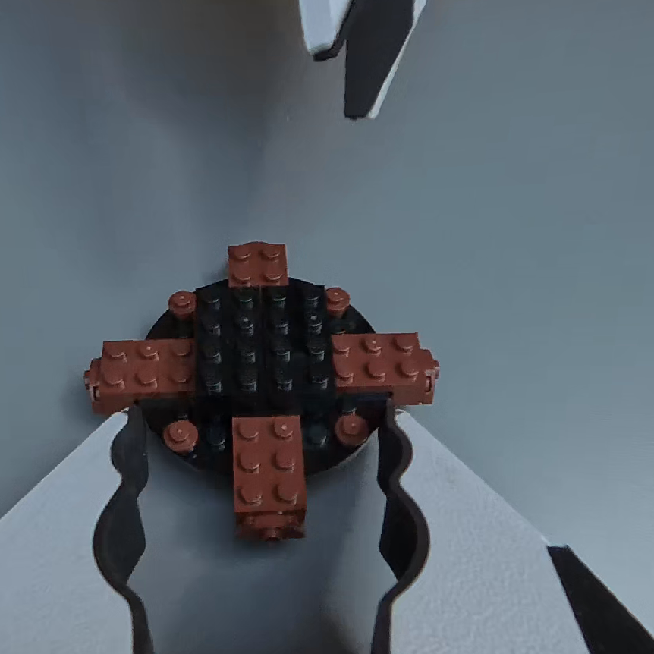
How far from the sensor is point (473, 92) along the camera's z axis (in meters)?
0.235

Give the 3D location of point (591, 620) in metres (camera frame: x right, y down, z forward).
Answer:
(0.034, 0.039, 0.076)

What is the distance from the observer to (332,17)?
130mm

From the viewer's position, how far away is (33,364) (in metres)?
0.163

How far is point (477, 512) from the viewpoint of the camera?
0.097 meters

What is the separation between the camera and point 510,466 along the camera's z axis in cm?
16.3

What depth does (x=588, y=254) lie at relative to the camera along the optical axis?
204mm

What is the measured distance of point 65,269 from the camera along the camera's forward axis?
7.11 inches

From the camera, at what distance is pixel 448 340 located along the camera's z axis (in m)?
0.182

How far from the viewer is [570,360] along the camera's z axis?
7.19 inches
